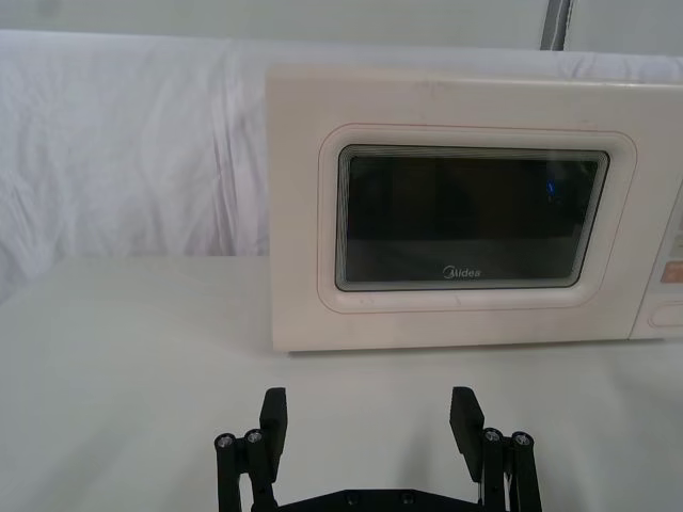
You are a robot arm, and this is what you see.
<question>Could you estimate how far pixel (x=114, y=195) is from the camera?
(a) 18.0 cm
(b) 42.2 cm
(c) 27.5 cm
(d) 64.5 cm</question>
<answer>d</answer>
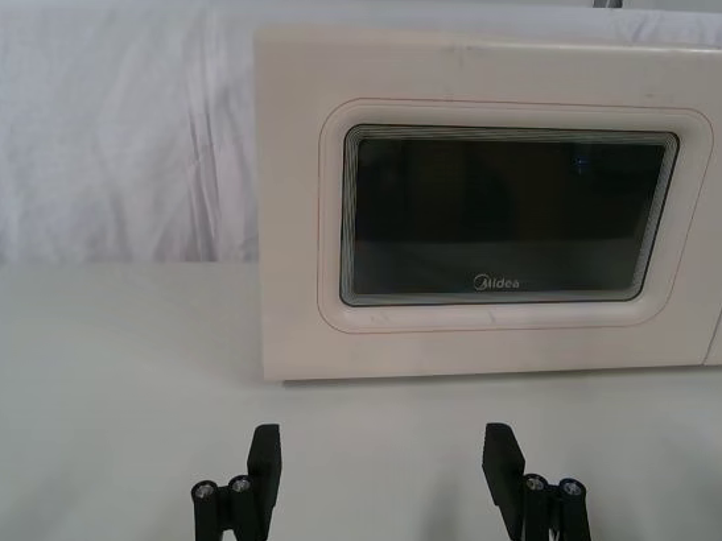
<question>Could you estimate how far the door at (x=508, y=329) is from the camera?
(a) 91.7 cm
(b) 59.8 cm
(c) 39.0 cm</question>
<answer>c</answer>
